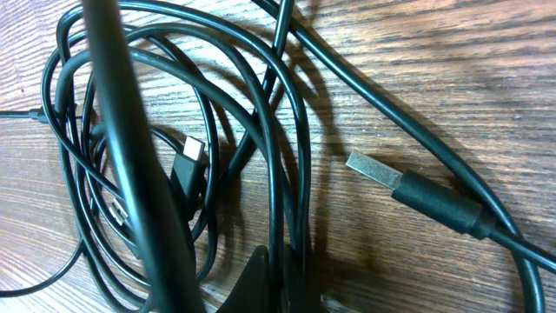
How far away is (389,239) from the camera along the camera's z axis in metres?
0.08

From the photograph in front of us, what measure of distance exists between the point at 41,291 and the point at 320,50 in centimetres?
27.5

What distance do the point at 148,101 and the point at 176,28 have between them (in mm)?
37

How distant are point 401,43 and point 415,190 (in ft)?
0.12

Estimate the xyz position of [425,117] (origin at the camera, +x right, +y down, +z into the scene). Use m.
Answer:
(0.037, -0.009, 0.069)

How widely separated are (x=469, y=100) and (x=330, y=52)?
0.118ft

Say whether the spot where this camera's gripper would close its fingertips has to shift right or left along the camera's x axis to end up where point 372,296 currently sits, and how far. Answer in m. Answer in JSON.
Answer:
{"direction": "right", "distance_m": 0.029}

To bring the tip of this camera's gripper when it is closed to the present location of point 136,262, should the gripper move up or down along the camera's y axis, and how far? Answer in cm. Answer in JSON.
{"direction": "down", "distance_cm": 2.1}

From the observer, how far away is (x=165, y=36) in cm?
10.6

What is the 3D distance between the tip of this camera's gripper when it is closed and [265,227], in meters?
0.01

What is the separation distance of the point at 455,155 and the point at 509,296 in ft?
0.12

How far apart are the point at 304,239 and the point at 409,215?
1.22 inches

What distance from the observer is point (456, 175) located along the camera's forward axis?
65mm

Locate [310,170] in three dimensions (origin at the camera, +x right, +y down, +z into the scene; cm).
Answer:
(1.0, 0.4, 8.3)

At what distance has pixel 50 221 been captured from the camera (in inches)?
7.36

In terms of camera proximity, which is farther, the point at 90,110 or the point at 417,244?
the point at 90,110

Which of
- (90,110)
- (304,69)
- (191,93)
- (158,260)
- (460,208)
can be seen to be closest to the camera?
(158,260)

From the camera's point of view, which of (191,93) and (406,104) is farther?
(191,93)

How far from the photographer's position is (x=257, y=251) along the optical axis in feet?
0.28

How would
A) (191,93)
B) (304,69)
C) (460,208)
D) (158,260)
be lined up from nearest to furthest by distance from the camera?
(158,260)
(460,208)
(304,69)
(191,93)

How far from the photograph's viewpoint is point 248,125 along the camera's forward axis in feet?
0.28

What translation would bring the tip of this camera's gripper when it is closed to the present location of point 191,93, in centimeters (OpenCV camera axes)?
(-3.1, -5.8, 1.1)

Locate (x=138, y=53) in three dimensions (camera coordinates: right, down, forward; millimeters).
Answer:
(-46, -34, 94)

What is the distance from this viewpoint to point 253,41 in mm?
81

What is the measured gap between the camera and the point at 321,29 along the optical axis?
0.255ft

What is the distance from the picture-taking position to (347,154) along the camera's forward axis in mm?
80

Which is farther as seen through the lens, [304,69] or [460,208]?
[304,69]
